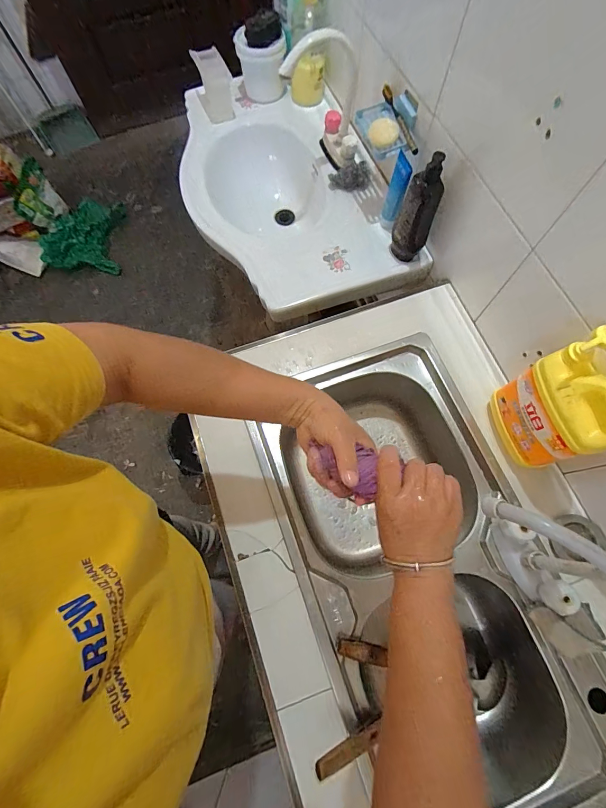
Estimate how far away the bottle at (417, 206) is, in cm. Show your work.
Edges: (439, 150), (399, 261)
True size ≈ 23.4 cm
Apparent size = √((439 - 399)² + (261 - 150)²) = 118 px
Focal length ≈ 350 px
Depth = focal length · true size / apparent size = 350 · 23.4 / 118 = 69.4 cm
